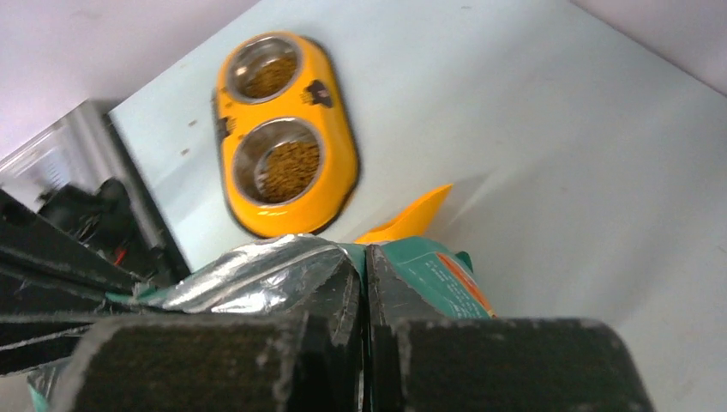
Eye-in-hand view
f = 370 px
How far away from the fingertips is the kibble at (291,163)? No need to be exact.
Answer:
about 41 centimeters
